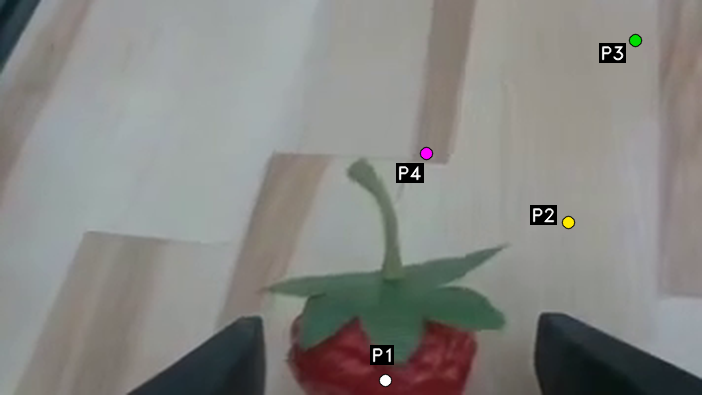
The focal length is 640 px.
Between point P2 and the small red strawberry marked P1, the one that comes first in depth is the small red strawberry marked P1.
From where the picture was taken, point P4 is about 14.9 cm away.
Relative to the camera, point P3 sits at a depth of 15.3 cm.
